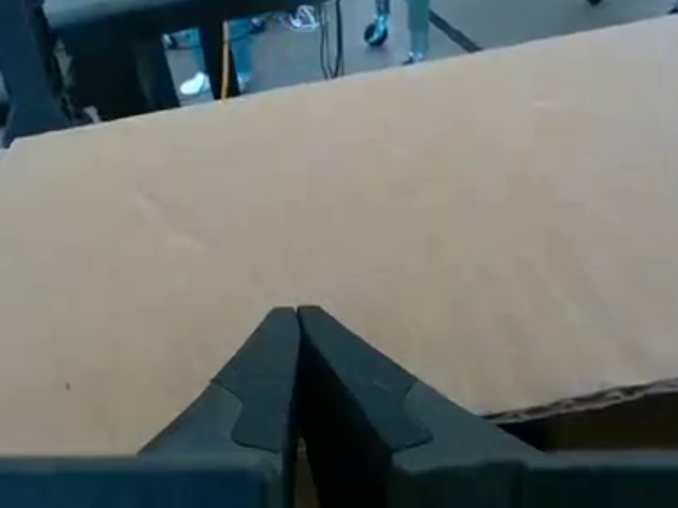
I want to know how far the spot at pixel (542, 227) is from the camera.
14.7 centimeters.
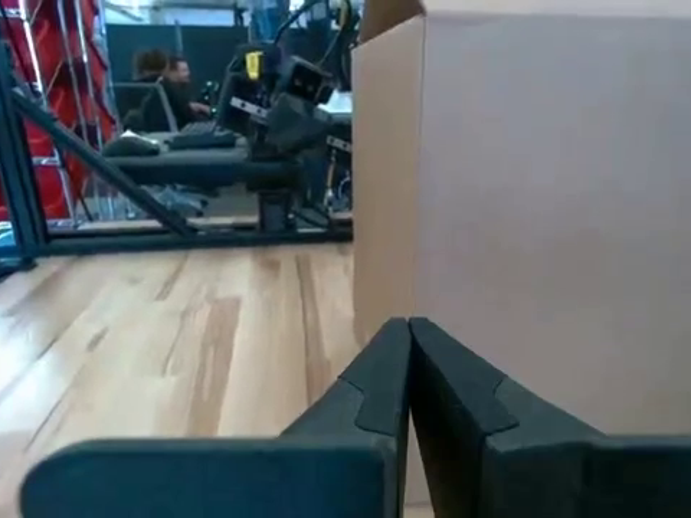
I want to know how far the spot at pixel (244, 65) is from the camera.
58.1 centimeters.
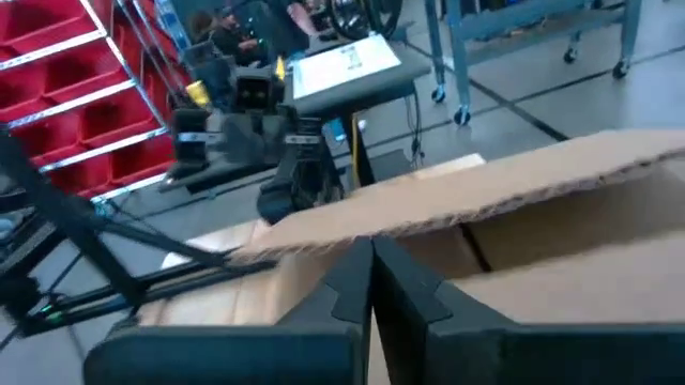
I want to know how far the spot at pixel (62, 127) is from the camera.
255.0 centimeters.
